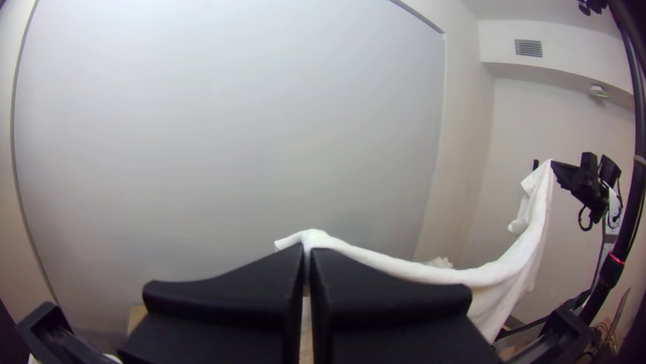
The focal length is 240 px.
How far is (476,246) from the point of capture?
5.720 ft

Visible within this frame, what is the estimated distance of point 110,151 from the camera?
0.451m

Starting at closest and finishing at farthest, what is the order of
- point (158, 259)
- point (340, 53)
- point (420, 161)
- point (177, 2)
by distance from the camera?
point (177, 2) < point (158, 259) < point (340, 53) < point (420, 161)

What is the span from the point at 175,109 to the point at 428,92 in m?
1.080

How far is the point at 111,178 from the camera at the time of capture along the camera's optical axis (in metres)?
0.467

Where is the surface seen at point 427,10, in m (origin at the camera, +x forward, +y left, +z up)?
(0.911, -0.567, 0.894)

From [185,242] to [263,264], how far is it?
0.716 metres

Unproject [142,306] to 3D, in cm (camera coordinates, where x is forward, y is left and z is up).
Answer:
(54.3, 60.0, -42.2)

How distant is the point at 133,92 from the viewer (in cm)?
45.0

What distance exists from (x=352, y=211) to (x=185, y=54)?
2.686 feet

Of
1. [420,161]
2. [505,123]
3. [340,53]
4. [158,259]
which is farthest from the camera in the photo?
[505,123]

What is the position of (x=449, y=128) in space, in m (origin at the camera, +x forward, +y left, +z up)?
(1.199, -0.729, 0.305)

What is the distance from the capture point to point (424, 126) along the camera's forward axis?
1073 millimetres

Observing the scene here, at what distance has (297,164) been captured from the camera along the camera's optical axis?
0.773m

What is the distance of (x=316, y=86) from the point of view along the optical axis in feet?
2.407

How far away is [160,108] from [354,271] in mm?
667

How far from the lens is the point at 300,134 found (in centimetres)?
74.9

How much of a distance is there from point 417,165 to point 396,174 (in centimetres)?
16.7

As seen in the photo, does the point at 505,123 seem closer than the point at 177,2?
No

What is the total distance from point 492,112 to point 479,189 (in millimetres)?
645

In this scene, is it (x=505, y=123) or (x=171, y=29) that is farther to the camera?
(x=505, y=123)

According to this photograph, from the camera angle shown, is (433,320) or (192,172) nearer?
(433,320)

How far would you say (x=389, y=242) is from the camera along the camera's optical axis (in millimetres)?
1147
